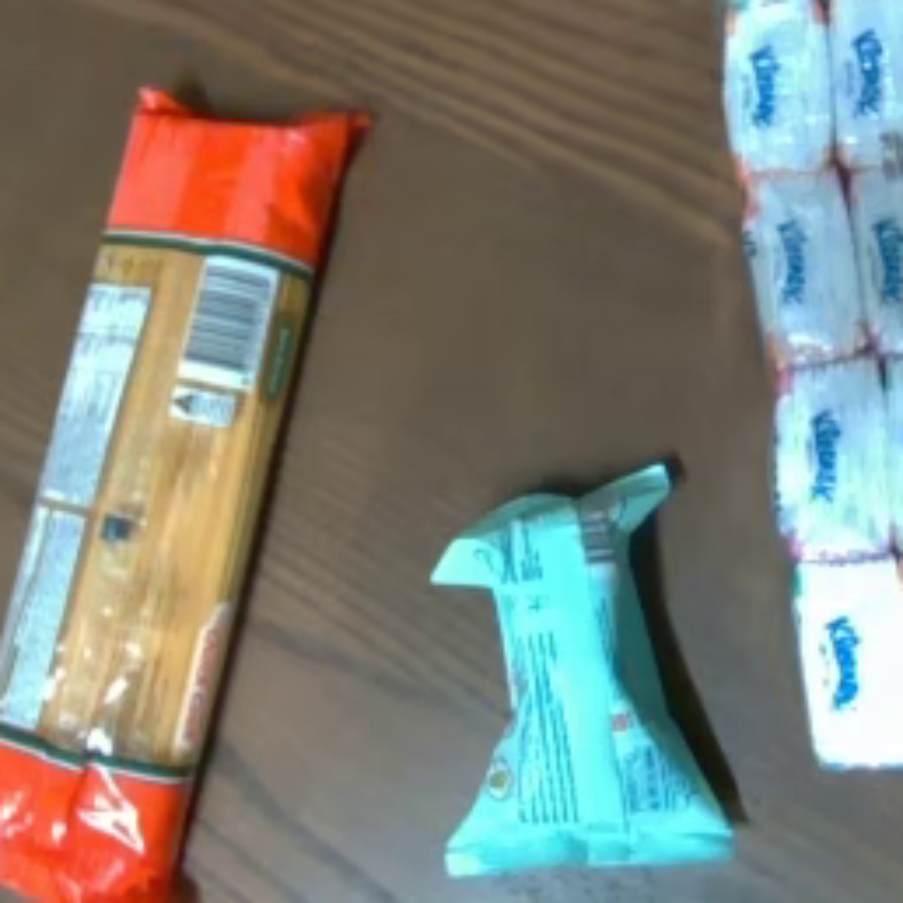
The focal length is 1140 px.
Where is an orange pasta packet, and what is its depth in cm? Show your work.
Position in the image: (218, 225)
Endpoints: (41, 487), (248, 539)
Apparent size = sqrt((248 - 41)**2 + (539 - 487)**2) = 213 px
Physical size ~ 7.7 cm
Depth = focal length * physical size / apparent size = 1140 * 7.7 / 213 = 41.2 cm
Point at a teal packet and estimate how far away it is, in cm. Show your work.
Position in the image: (593, 796)
Endpoints: (567, 500), (590, 867)
Apparent size = sqrt((590 - 567)**2 + (867 - 500)**2) = 368 px
Physical size ~ 11.1 cm
Depth = focal length * physical size / apparent size = 1140 * 11.1 / 368 = 34.4 cm
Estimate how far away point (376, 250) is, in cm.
42.1
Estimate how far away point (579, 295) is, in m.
0.398
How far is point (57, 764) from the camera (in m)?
0.379
